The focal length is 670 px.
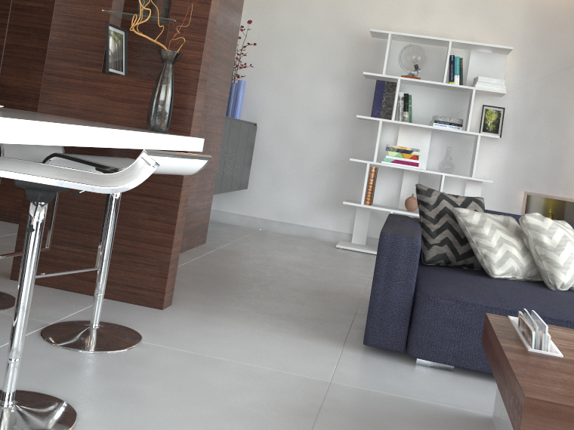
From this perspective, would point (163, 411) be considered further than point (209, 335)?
No

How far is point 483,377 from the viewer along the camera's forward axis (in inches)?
106

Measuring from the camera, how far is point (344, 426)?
2.05m

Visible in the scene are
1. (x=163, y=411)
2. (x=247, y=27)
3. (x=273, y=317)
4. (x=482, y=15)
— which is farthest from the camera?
(x=247, y=27)

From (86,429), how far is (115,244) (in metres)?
1.29

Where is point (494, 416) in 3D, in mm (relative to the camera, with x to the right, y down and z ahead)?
(681, 658, 2254)

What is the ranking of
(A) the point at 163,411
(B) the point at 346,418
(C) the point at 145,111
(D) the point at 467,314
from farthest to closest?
(C) the point at 145,111 → (D) the point at 467,314 → (B) the point at 346,418 → (A) the point at 163,411

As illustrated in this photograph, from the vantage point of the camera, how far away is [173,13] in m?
2.86

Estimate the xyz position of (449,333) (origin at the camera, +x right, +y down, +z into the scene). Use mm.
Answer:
(639, 463, 2661)

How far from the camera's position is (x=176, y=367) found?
232 cm

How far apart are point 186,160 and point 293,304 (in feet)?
4.24

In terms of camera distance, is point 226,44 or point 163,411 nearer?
point 163,411

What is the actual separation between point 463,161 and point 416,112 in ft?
1.86

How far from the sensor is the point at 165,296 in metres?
2.97

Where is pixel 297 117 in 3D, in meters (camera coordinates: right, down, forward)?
(0.09, -0.85, 5.78)

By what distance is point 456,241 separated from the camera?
330 cm

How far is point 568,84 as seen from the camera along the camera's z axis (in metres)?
5.33

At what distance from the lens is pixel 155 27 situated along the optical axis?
418 cm

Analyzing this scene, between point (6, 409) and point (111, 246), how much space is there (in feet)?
2.60

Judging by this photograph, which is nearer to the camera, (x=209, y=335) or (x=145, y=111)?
(x=209, y=335)

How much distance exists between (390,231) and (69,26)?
5.53ft

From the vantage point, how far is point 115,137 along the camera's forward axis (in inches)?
83.4

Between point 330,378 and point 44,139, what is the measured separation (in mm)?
1306
